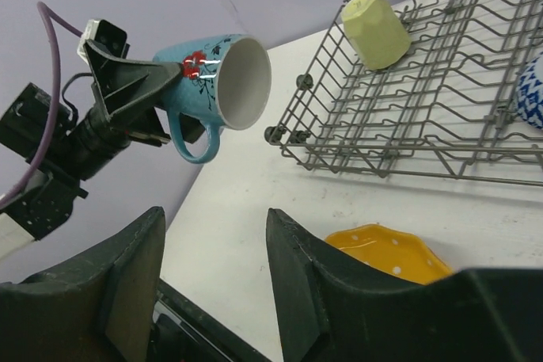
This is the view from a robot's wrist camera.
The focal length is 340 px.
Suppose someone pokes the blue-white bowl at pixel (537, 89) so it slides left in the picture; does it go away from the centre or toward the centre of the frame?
toward the centre
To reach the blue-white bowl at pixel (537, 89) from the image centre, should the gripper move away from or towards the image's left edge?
away from
